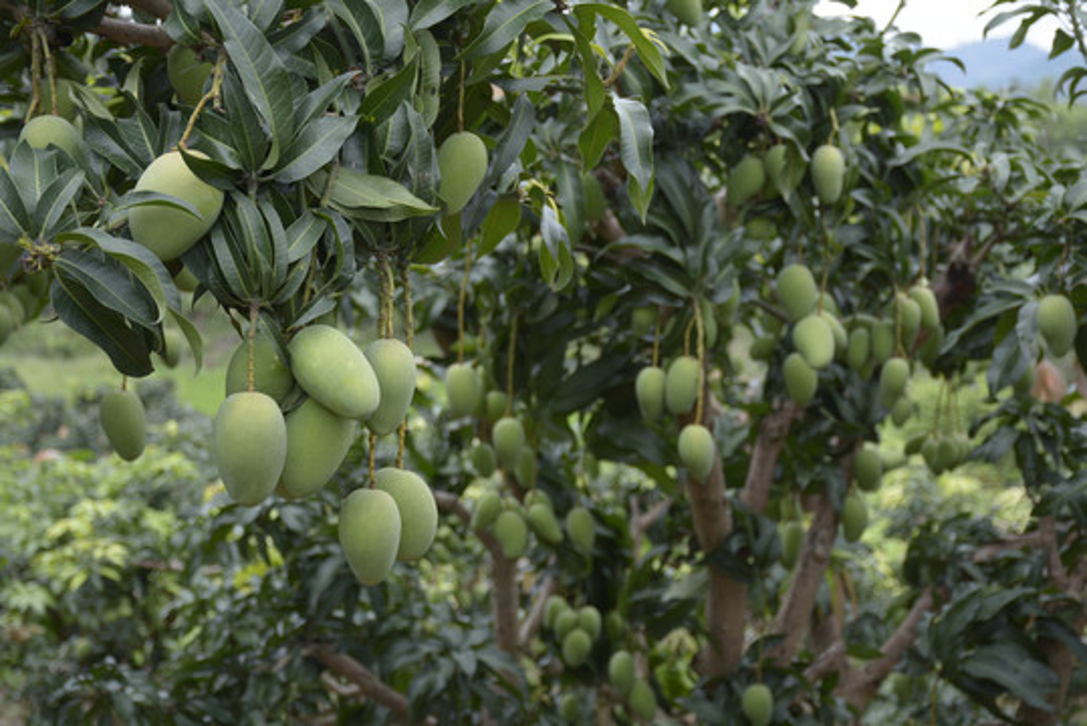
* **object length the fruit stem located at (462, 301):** 18 centimeters
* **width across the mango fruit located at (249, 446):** 7 centimeters
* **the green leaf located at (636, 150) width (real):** 4 centimeters
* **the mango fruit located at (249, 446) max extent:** 11 centimeters
